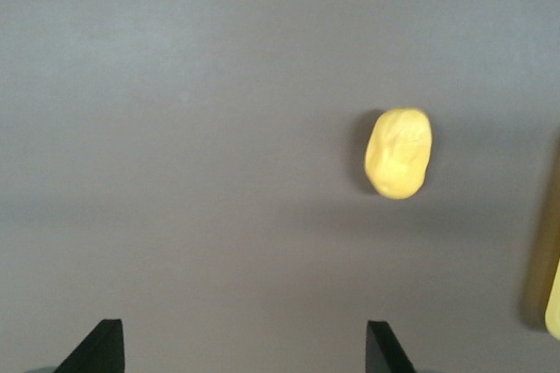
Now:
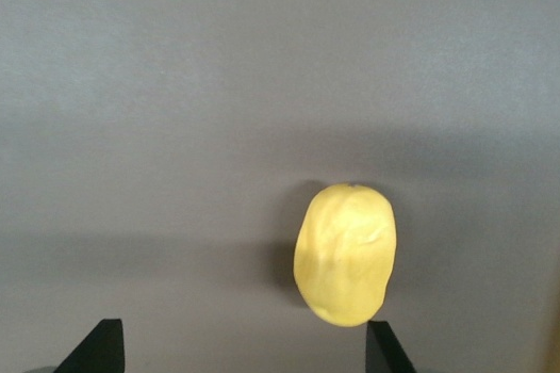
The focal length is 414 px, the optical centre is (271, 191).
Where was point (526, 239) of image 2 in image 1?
[520, 146]
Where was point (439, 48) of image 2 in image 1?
[460, 20]
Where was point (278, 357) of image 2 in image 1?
[354, 227]
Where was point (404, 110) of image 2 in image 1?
[437, 61]
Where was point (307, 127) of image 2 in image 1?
[374, 74]
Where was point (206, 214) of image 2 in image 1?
[309, 133]
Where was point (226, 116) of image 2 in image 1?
[323, 69]
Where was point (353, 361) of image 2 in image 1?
[404, 230]
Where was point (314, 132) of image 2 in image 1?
[379, 78]
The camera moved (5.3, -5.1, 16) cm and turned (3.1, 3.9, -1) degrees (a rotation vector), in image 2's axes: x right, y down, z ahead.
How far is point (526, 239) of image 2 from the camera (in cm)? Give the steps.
In image 1: (520, 146)
Lens distortion: small
With the camera's turn undone = (520, 146) rotated by (-3.1, -3.9, 1) degrees = (483, 174)
Parallax in y = 174 - 239 = -65 px
Pixels from centre = 174 - 191 = -17 px
Depth = (focal length · move down - pixels from centre · move ahead) / parallax = (414 · (-5.1) - (-17) · 16) / (-65) = (-2111.4 - (-272)) / (-65) = -1839.4 / (-65) = 28.3 cm
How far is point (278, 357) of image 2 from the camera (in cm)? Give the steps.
In image 1: (354, 227)
Lens distortion: small
With the camera's turn undone = (354, 227) rotated by (-3.1, -3.9, 1) degrees = (325, 250)
Parallax in y = 250 - 357 = -107 px
Pixels from centre = 250 - 191 = 59 px
Depth = (focal length · move down - pixels from centre · move ahead) / parallax = (414 · (-5.1) - 59 · 16) / (-107) = (-2111.4 - 944) / (-107) = -3055.4 / (-107) = 28.6 cm
